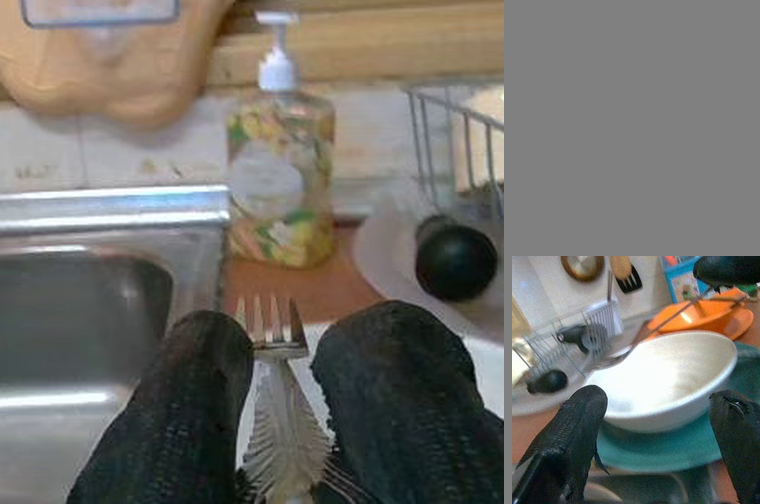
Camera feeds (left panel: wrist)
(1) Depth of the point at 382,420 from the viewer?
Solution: That's 2.8 inches.
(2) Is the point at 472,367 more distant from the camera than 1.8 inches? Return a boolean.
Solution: true
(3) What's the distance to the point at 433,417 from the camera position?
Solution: That's 2.7 inches.
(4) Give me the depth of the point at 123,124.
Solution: Looks like 24.0 inches.
